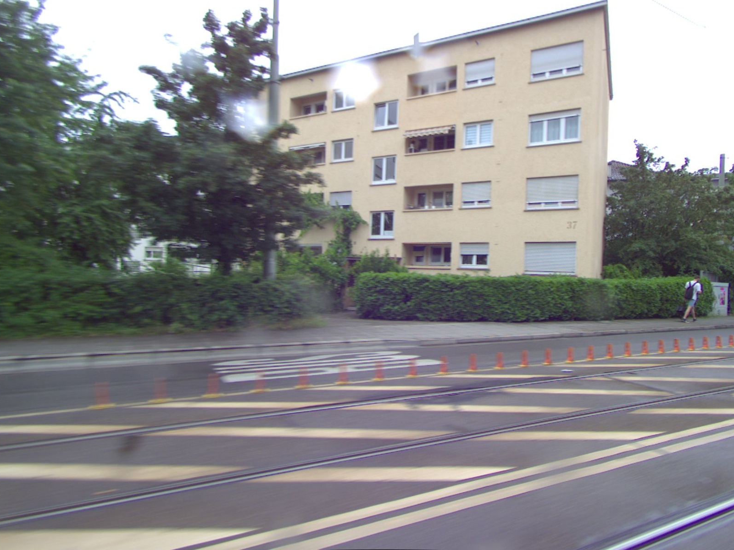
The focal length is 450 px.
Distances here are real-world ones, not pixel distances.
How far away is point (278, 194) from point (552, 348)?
8.83m

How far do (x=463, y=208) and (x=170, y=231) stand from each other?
13571 mm

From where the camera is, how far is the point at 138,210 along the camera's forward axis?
11.3 m

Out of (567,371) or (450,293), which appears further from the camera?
(450,293)

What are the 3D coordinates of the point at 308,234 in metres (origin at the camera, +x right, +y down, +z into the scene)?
(-3.28, -2.22, 25.83)

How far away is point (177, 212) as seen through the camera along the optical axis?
36.7ft

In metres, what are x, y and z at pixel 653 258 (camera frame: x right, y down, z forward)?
(14.92, -0.85, 22.86)

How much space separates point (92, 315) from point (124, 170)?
3366mm

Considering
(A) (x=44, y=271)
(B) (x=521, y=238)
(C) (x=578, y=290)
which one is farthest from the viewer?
(B) (x=521, y=238)

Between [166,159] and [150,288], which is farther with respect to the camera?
[166,159]

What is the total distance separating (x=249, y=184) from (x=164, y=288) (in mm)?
3530

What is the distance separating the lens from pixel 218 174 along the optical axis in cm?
1061

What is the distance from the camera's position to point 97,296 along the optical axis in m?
10.9

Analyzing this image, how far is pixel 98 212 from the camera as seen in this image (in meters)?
18.5

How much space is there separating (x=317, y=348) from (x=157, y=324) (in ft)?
13.6

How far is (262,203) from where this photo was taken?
11.2m

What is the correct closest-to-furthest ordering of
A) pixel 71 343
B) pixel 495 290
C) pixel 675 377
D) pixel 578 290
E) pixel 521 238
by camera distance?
pixel 675 377
pixel 71 343
pixel 495 290
pixel 578 290
pixel 521 238

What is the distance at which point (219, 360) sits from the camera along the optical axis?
899 centimetres

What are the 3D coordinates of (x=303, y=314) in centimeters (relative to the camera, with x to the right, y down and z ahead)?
(-183, 111, 1331)

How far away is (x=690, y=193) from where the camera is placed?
2250cm

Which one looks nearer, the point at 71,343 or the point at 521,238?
the point at 71,343

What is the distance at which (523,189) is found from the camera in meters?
20.0

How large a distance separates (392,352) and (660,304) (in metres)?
15.5
